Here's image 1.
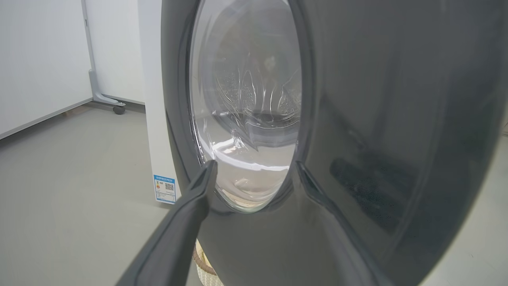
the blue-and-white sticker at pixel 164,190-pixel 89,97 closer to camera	The blue-and-white sticker at pixel 164,190.
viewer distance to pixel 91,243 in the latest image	48.6 centimetres.
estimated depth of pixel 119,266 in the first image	45.4 centimetres.
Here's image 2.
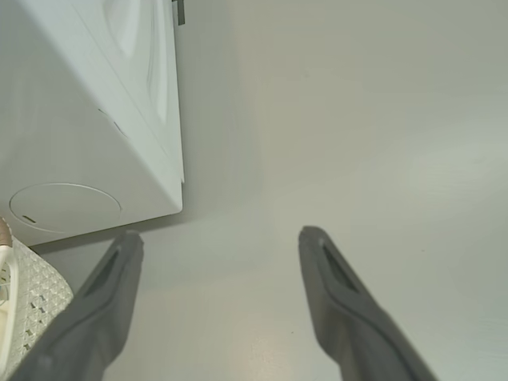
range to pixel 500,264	36.5 centimetres.
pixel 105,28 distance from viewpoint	30.7 centimetres.
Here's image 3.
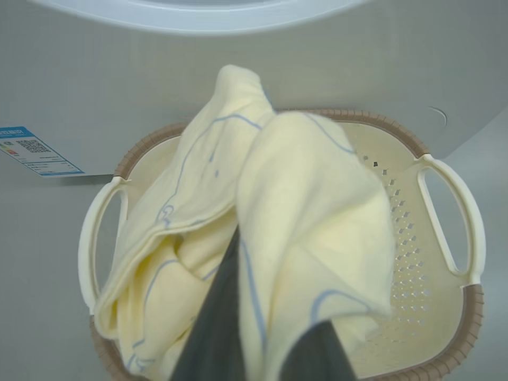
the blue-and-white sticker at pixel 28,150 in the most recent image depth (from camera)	31.3 centimetres.
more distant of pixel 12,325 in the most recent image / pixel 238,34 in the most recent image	Pixel 12,325 in the most recent image.
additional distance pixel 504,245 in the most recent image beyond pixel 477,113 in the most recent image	9.3 centimetres.
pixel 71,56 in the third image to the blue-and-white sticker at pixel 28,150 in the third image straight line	18.3 centimetres.
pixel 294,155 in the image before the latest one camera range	46.3 centimetres.
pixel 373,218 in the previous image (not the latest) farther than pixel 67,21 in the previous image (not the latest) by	16.2 centimetres.
